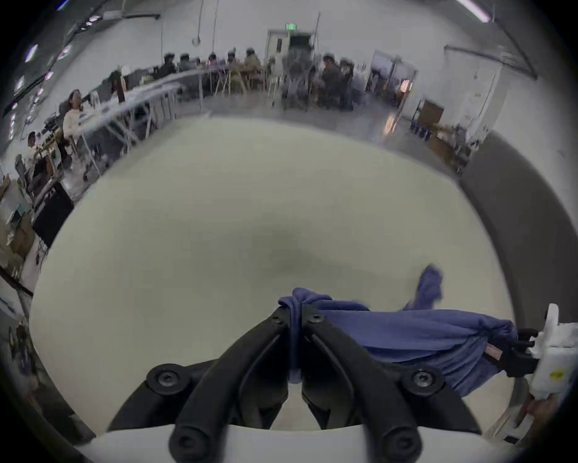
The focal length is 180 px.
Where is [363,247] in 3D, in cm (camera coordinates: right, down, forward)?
(18.4, 4.1, 41.4)

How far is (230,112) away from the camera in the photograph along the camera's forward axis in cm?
234.1

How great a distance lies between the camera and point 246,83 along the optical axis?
3.34 meters

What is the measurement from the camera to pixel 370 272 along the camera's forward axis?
1.227 feet

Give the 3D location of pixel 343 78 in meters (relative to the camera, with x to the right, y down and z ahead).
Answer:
(1.099, -3.103, 2.591)

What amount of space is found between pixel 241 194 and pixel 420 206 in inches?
26.19

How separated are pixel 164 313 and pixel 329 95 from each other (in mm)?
4280

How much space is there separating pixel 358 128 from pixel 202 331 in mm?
3401

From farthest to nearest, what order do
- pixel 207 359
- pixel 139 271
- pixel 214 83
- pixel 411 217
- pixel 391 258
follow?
pixel 214 83, pixel 411 217, pixel 391 258, pixel 139 271, pixel 207 359

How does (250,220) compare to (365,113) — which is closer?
(250,220)

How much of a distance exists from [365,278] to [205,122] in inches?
42.16

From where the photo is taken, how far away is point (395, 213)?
514 mm

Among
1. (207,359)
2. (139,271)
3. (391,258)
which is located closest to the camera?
(207,359)

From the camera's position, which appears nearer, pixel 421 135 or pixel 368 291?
pixel 368 291

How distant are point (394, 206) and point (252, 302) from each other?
535 mm

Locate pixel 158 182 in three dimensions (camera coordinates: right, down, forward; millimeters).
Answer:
(-436, -160, 474)

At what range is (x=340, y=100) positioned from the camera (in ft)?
10.39

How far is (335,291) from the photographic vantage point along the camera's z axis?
33.8 centimetres

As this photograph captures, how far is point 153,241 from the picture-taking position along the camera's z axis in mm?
349

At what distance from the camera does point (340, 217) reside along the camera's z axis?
1.535 ft

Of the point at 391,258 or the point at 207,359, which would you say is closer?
the point at 207,359

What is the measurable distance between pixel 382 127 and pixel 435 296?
4019mm

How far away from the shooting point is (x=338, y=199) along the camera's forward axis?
0.51m
